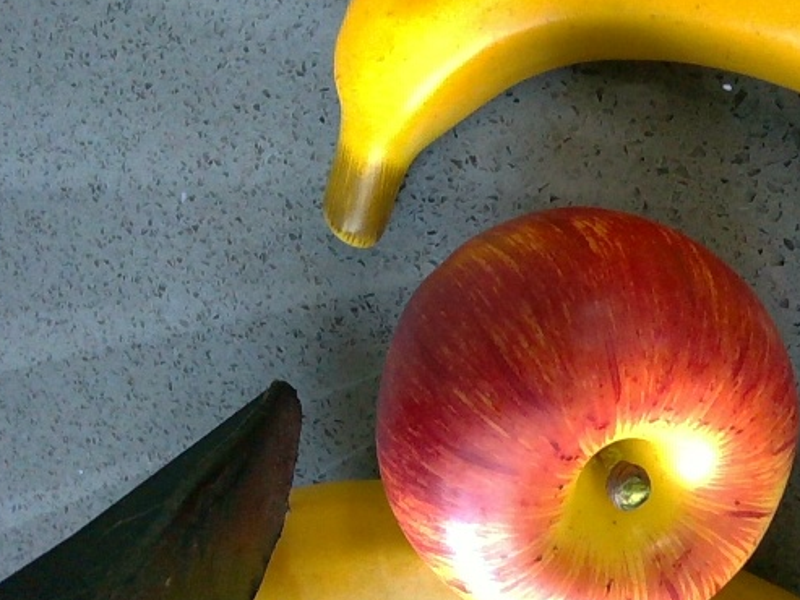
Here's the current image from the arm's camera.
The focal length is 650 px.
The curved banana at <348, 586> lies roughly 8.1 cm from the fingertips.
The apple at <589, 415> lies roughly 1.2 cm from the fingertips.
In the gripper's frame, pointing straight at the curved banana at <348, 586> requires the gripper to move down.
